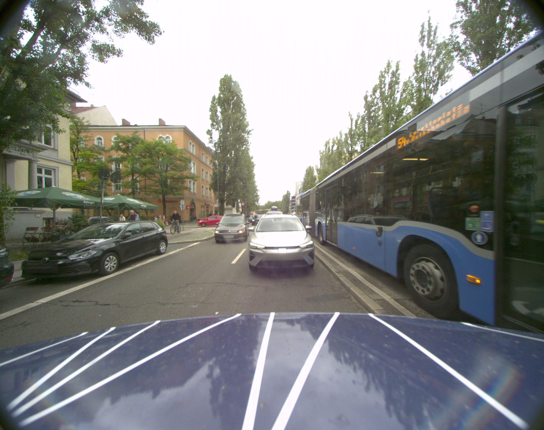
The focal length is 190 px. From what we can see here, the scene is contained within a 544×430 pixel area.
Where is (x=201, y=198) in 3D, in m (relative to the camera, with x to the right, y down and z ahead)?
(-15.16, -3.93, 40.69)

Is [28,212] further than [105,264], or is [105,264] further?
[28,212]

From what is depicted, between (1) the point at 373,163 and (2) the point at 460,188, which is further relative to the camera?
(1) the point at 373,163

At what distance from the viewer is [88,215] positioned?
33.9m

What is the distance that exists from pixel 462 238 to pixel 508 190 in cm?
228

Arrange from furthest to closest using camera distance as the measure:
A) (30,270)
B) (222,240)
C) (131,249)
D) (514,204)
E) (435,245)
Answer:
(222,240)
(131,249)
(30,270)
(514,204)
(435,245)

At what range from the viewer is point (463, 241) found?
2.02m

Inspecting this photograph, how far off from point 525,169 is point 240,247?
30.1 feet

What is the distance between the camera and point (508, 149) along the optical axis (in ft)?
10.2

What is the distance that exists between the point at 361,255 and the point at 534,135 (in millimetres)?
3021

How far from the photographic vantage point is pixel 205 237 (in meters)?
13.4

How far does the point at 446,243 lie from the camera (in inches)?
86.3

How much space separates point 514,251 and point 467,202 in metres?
0.55

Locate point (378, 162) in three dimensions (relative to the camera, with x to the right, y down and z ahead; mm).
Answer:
(2017, -1051, 3658)

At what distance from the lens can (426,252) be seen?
8.22 ft

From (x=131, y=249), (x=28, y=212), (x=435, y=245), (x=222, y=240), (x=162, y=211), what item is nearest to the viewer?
(x=435, y=245)

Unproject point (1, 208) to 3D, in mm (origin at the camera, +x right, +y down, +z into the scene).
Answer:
(-9274, -292, 6523)

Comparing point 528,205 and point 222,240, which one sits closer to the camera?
point 528,205

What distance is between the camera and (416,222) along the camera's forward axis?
2846 mm

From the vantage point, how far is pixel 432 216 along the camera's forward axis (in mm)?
2719

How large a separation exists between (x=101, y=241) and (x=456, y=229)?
7.75m

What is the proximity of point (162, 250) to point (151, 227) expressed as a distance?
3.35 feet

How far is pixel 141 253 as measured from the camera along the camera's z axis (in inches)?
258
